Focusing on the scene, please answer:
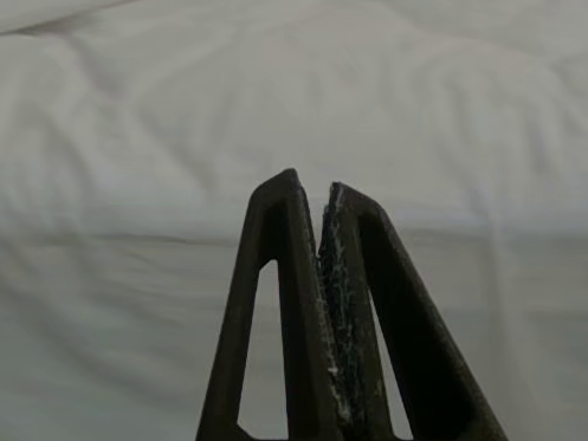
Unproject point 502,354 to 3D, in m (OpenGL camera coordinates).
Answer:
(0.124, -0.081, -0.465)

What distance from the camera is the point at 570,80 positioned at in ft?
1.58

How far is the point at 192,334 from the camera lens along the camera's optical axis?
1.529ft

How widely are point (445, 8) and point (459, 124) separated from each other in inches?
5.31

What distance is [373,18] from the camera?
53.7cm

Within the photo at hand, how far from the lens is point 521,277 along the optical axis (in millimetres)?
443

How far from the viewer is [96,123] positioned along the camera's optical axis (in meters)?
0.45

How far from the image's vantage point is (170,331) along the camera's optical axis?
46.5cm

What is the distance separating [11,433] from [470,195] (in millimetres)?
335

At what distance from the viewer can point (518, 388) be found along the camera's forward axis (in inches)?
18.82

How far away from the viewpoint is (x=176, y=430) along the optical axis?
1.682 ft

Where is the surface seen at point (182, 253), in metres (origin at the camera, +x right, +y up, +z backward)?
(-0.064, -0.019, -0.435)

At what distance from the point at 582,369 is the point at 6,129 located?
0.37 metres

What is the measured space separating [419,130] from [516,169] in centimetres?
5.9

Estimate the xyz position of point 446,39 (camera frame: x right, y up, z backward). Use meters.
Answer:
(0.099, 0.119, -0.515)

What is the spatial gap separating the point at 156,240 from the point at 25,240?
0.249ft

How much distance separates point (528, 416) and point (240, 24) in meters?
0.32

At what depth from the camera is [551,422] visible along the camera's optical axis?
49.3cm
